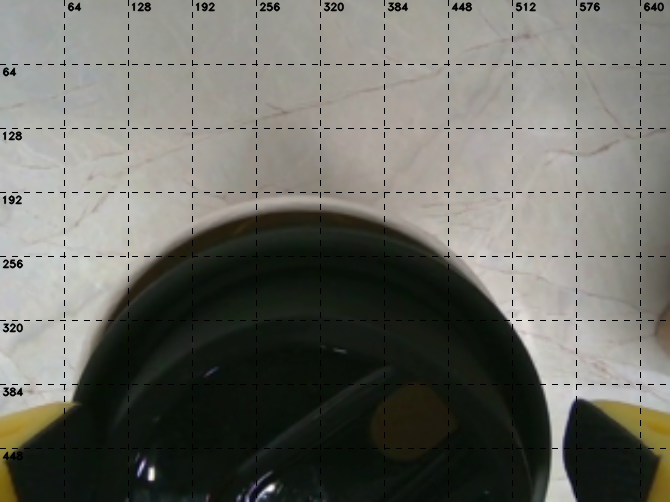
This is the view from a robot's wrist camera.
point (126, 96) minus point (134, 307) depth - 101 mm
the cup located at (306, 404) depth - 90 mm
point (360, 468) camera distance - 93 mm
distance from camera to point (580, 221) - 219 mm
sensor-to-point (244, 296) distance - 89 mm
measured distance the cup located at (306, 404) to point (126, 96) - 151 mm
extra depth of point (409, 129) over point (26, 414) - 121 mm
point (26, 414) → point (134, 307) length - 23 mm
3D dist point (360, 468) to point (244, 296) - 35 mm
